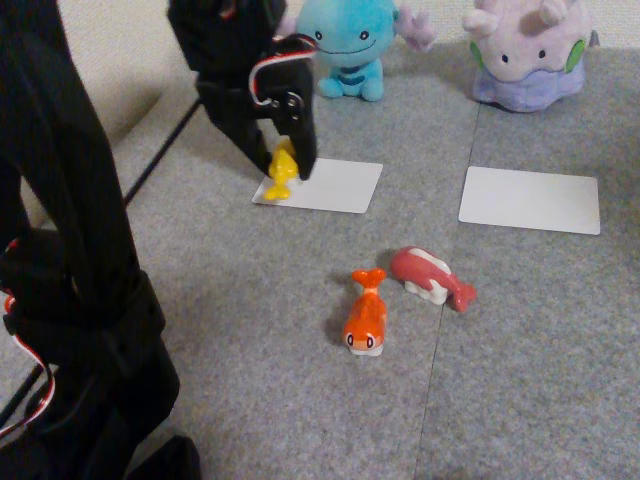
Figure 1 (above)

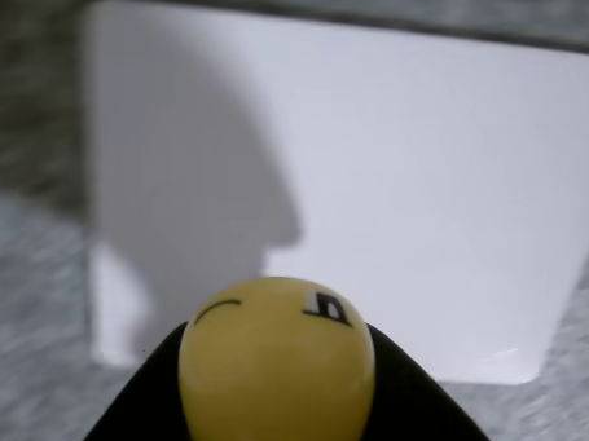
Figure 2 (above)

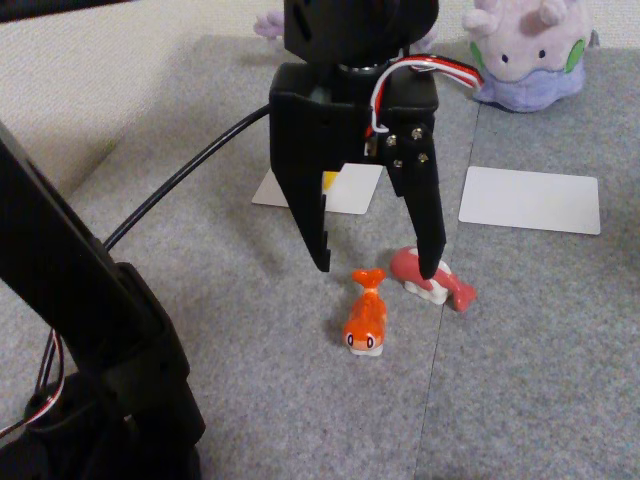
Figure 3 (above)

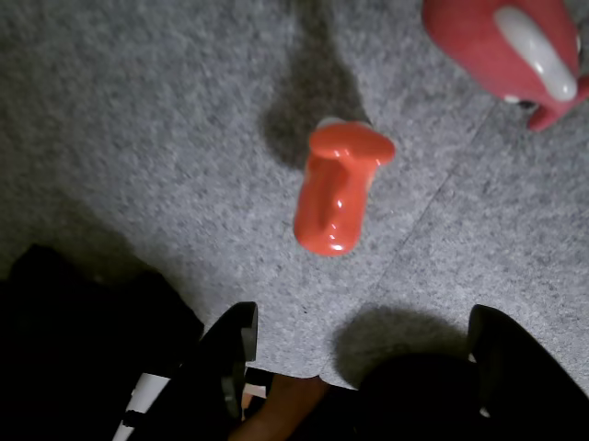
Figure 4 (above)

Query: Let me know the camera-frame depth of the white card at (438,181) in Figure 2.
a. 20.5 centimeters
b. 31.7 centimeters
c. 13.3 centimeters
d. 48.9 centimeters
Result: c.
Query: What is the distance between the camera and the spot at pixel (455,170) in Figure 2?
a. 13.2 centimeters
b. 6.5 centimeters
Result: a.
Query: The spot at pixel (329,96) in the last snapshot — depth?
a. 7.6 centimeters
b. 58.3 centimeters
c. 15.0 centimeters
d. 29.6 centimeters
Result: c.
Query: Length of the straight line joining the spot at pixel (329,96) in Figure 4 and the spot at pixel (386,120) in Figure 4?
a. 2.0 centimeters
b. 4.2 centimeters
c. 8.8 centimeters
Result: b.
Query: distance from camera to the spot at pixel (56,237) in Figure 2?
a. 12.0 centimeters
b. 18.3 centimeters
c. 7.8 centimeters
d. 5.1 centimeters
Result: a.
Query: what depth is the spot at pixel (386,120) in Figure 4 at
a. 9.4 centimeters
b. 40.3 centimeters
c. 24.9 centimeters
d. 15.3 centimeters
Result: d.
